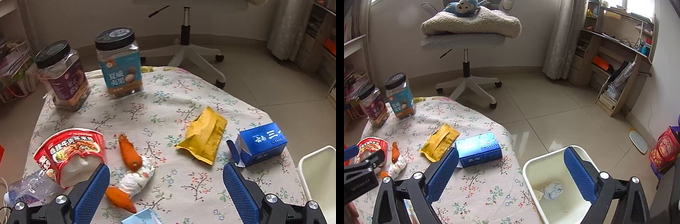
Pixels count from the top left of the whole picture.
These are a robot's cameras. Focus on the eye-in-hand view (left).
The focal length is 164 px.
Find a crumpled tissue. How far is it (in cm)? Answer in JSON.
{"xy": [138, 179], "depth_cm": 25.1}
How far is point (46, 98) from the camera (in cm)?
43.7
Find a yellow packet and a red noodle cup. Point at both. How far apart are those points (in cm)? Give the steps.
Yellow packet: pixel (204, 139), depth ≈ 30.9 cm
Red noodle cup: pixel (72, 153), depth ≈ 21.4 cm
Difference in the image plane ≈ 21.6 cm
Depth difference = 30.9 - 21.4 = 9.5 cm
Straight-line distance = √(difference in the image plane² + depth difference²) = √(21.6² + 9.5²) = 23.6 cm
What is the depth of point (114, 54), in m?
0.316
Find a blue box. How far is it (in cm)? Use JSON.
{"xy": [263, 143], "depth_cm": 27.5}
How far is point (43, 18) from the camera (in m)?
0.776
